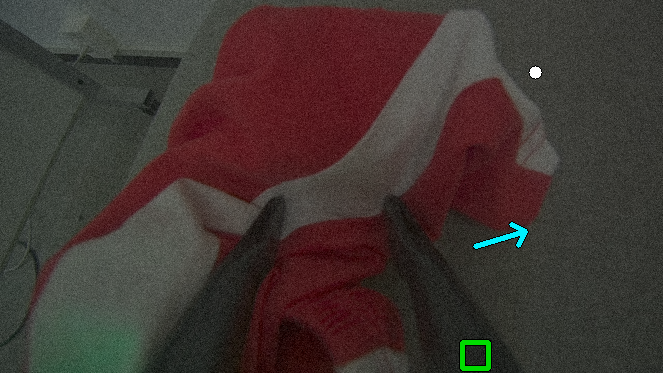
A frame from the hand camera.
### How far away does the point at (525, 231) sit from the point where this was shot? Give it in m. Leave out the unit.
0.092

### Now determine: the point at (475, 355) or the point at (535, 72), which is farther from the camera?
point at (535, 72)

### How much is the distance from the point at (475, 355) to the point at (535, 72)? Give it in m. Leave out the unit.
0.124

